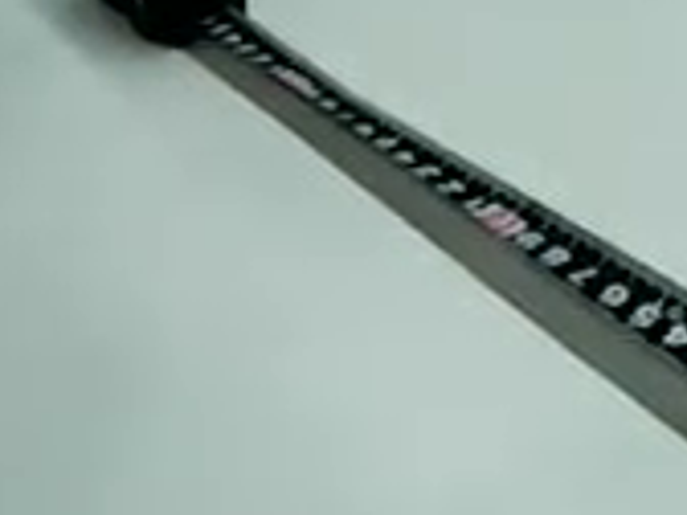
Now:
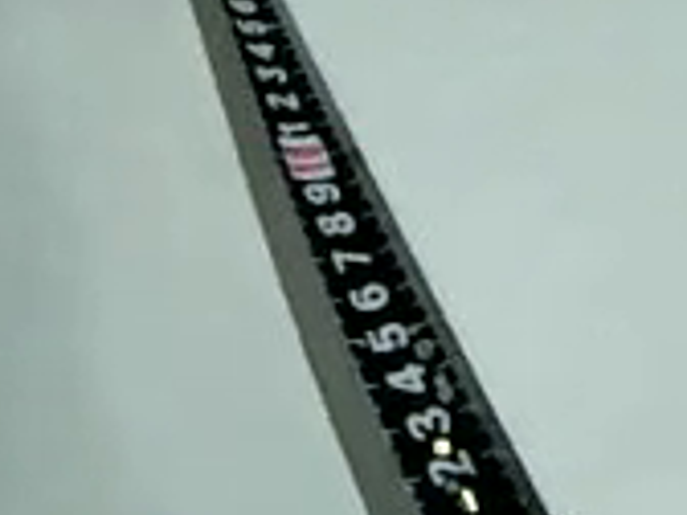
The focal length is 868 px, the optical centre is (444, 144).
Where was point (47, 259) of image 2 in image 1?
[311, 377]
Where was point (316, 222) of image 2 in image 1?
[541, 260]
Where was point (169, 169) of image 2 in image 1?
[377, 272]
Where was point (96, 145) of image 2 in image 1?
[297, 275]
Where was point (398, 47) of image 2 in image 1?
[503, 125]
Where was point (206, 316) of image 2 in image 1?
[482, 366]
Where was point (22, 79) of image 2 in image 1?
[187, 246]
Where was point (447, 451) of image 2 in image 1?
out of view
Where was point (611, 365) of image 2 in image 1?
out of view
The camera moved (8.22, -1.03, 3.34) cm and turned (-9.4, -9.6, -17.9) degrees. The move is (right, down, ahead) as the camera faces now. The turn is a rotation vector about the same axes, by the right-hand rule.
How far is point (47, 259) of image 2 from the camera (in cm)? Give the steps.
In image 1: (311, 377)
Lens distortion: too large to triangulate
Depth ≈ 18.2 cm
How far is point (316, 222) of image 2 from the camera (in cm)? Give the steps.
In image 1: (541, 260)
Lens distortion: small
Without the rotation = (541, 260) rotated by (9.4, 9.6, 17.9) degrees = (669, 168)
Shift in x = 669 - 316 = 353 px
Pixels from centre = 669 - 444 = 225 px
Depth = (focal length * move right - pixels from centre * move ahead) / shift = (868 * 8.22 - 225 * 3.34) / 353 = (7134.96 - 751.5) / 353 = 6383.46 / 353 = 18.1 cm
